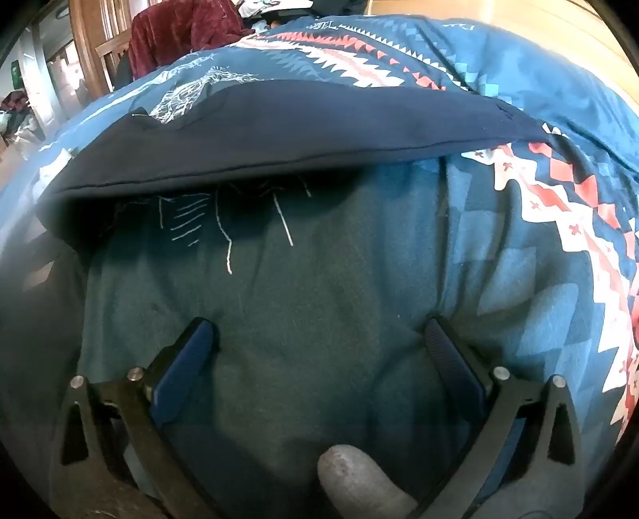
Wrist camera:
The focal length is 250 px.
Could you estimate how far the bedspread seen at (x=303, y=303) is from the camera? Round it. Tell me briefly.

Somewhere near 11 cm.

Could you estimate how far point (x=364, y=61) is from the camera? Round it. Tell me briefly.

Somewhere near 30 cm.

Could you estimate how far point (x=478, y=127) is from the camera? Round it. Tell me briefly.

Somewhere near 13 cm.

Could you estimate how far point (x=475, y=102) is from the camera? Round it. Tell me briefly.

Somewhere near 14 cm.

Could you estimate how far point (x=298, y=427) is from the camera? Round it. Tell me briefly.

Somewhere near 8 cm.

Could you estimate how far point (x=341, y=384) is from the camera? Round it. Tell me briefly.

Somewhere near 9 cm.

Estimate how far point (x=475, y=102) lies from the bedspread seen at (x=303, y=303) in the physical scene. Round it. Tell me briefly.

Roughly 21 cm in a straight line.

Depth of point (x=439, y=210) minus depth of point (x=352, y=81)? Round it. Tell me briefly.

Close to -13 cm.

